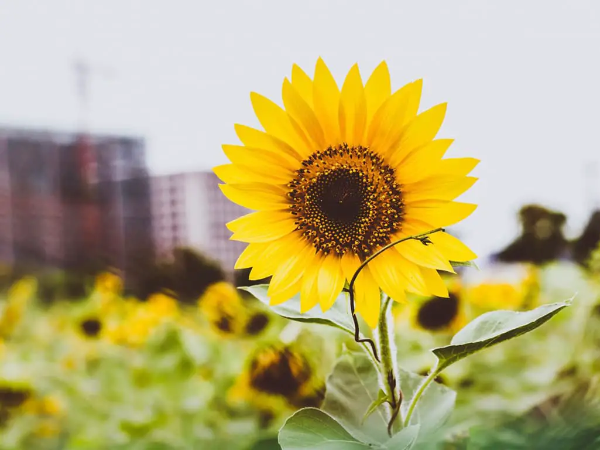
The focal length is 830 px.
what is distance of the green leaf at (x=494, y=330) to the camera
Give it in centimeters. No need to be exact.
51 cm
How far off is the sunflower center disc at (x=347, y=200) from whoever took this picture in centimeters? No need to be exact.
54 cm
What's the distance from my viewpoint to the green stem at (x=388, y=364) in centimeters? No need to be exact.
52 cm
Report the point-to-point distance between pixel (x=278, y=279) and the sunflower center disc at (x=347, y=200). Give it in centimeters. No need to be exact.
8 cm
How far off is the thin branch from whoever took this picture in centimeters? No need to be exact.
48 cm
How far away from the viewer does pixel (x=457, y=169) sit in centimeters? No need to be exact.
50 cm
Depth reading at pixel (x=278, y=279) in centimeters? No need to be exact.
50 cm
